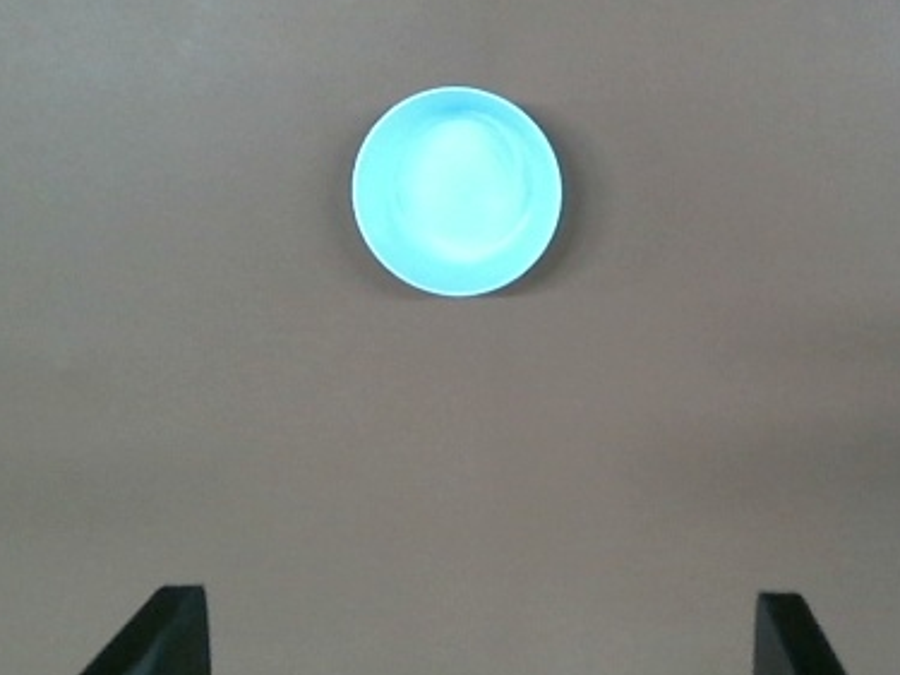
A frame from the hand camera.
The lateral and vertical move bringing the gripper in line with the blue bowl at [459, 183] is 4.3 centimeters left and 6.6 centimeters up.
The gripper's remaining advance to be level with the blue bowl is 41.7 centimeters.
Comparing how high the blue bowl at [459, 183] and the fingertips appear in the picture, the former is higher.
